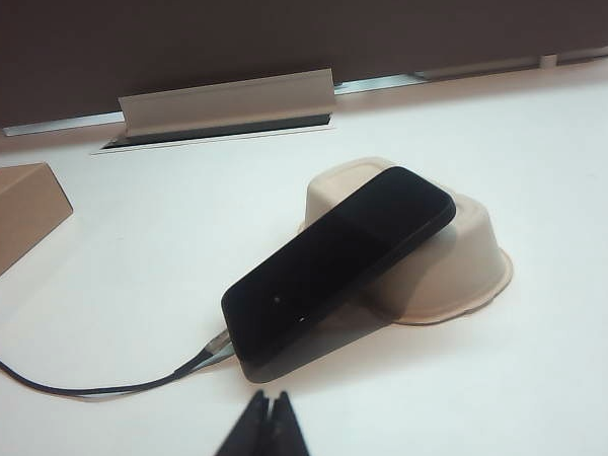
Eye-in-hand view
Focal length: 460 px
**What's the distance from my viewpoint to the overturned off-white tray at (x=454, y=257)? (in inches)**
~11.5 in

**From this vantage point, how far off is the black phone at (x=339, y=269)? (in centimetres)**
~28.4 cm

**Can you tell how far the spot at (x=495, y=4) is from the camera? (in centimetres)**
~64.1 cm

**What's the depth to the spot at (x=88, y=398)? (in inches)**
~11.9 in

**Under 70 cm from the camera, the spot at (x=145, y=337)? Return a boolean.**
true

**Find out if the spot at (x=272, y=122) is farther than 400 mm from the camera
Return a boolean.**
true

